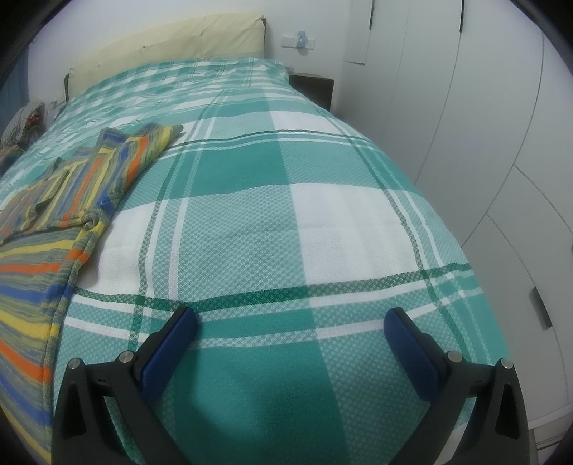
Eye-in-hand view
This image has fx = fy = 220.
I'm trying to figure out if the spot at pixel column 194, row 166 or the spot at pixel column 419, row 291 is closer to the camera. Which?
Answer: The closer one is the spot at pixel column 419, row 291.
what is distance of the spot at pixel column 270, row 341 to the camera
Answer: 9.0cm, roughly.
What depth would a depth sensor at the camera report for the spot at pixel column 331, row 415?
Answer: 7.2cm, roughly.
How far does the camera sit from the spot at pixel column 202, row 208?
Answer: Maybe 13.8cm.
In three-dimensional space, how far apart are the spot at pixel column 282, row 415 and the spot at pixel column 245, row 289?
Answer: Just about 6.1cm.
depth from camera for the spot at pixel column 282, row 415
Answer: It's about 7.2cm away.
